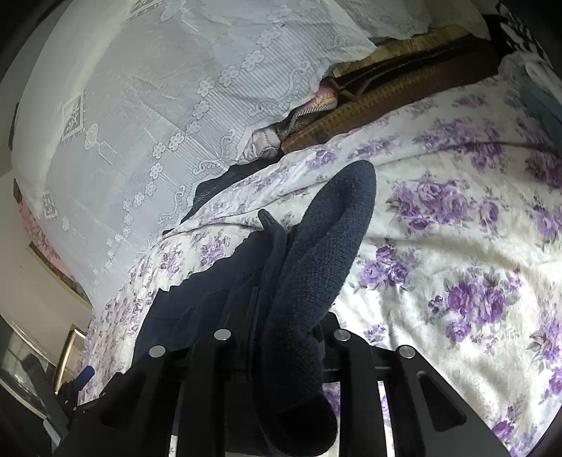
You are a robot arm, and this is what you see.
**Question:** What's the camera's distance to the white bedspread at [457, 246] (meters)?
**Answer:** 0.115 m.

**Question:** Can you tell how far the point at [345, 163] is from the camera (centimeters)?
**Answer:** 22.9 cm.

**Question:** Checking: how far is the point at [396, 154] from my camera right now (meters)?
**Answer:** 0.183 m.

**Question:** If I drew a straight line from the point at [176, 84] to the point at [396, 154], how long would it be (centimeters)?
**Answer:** 49.3 cm.

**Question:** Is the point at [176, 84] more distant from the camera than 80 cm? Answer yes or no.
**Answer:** No.

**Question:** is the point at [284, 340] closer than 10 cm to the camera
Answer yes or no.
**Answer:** Yes.

